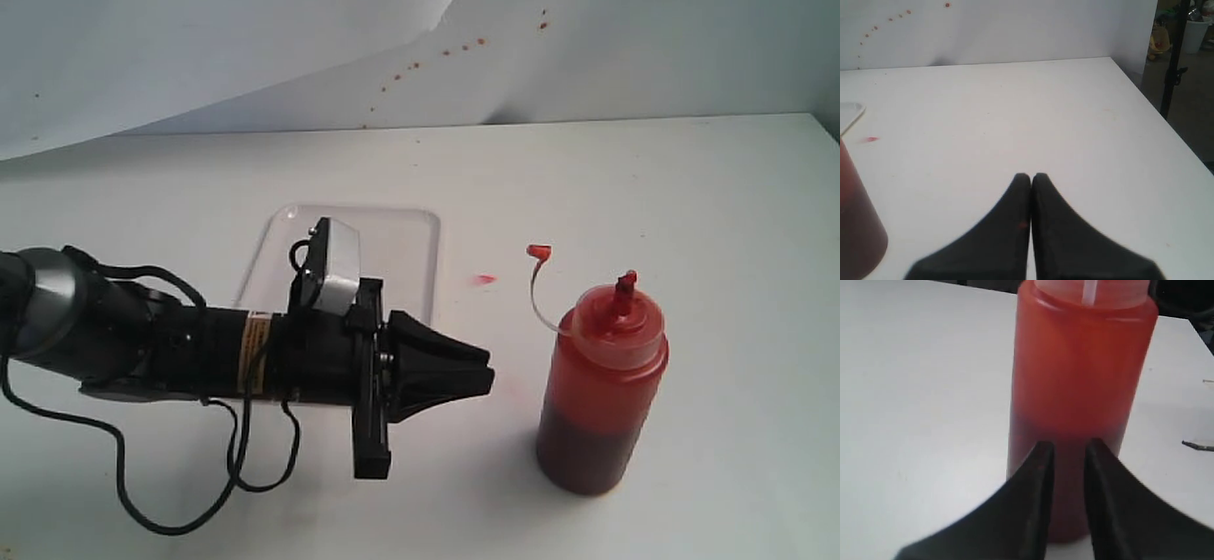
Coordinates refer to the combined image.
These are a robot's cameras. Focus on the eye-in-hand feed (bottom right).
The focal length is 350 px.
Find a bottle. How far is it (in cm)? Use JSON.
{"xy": [1082, 366], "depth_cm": 15.3}
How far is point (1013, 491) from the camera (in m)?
0.086
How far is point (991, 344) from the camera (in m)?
0.421
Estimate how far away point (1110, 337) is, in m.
0.147
